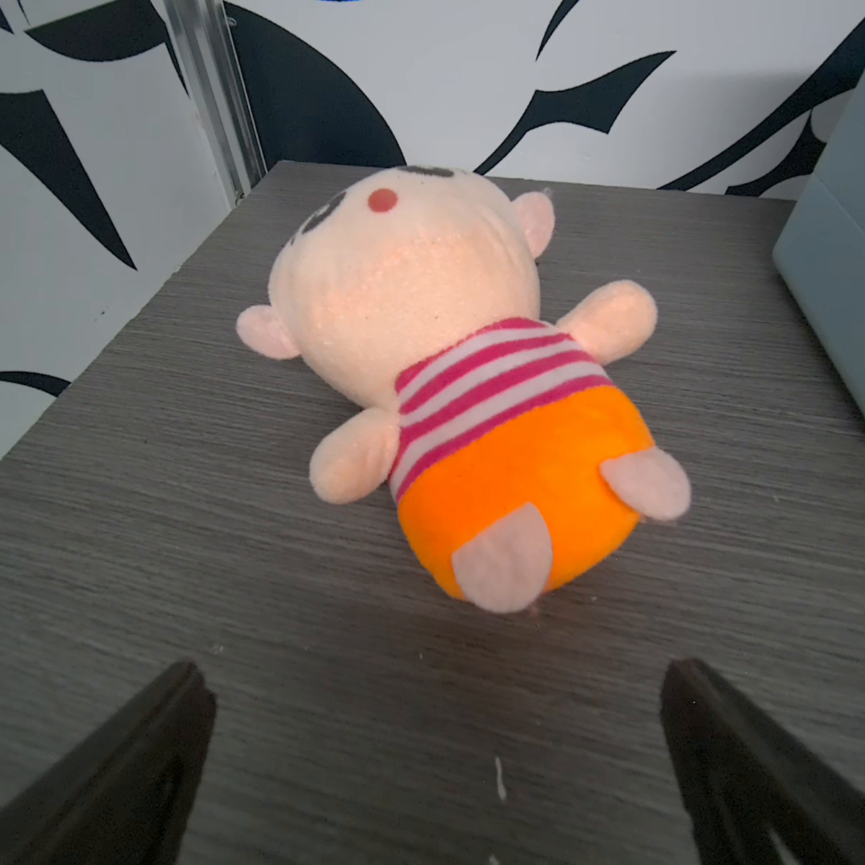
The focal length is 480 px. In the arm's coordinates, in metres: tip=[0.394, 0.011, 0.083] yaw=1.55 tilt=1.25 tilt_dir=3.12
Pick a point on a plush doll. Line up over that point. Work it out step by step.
Plush doll: at (470, 375)
Spot straight below the gripper: (428, 773)
Offset right in the picture ≈ 0.016 m
Offset up in the picture ≈ 0.091 m
Picture right, in the arm's axes = (cos(yaw), sin(yaw)) = (cos(1.55), sin(1.55)) = (0.021, 1.000)
Picture up, in the arm's axes = (-sin(yaw), cos(yaw)) = (-1.000, 0.021)
Move = offset right × picture right + offset up × picture up = 0.016 × (0.021, 1.000) + 0.091 × (-1.000, 0.021) = (-0.091, 0.018) m
Target = tip + move = (0.394, 0.011) + (-0.091, 0.018) = (0.303, 0.029) m
Length of the move = √((-0.091)² + 0.018²) = 0.093 m
Already lined up (within 0.02 m)? 0.093 ≥ 0.02, so no
